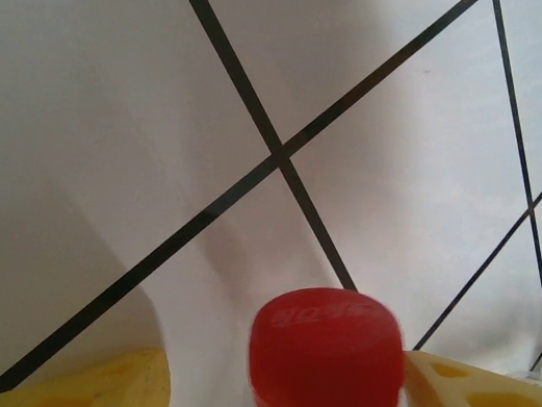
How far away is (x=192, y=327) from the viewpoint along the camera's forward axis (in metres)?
0.101

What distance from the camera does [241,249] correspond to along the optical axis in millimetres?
105

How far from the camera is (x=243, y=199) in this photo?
102mm

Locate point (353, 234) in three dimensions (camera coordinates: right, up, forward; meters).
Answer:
(0.025, -0.010, 0.126)

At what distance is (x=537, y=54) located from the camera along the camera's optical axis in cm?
16.3

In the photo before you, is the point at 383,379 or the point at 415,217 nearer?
the point at 383,379

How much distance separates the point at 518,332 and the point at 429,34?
16.1 centimetres

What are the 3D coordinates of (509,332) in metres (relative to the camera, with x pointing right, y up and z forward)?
(0.118, -0.064, 0.198)

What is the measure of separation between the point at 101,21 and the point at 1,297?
0.055 m

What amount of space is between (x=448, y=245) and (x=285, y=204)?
0.262 ft

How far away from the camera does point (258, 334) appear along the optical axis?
0.256 ft

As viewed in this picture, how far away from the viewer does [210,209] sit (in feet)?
0.321

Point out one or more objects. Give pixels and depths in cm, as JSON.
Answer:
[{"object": "table", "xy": [79, 124], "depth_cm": 8.0}, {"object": "red-capped bottle", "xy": [326, 369], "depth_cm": 7.0}]

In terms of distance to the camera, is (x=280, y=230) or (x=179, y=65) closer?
(x=179, y=65)

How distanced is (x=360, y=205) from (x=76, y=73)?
0.272 feet

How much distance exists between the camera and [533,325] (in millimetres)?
213

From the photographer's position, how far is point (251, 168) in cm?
10.2
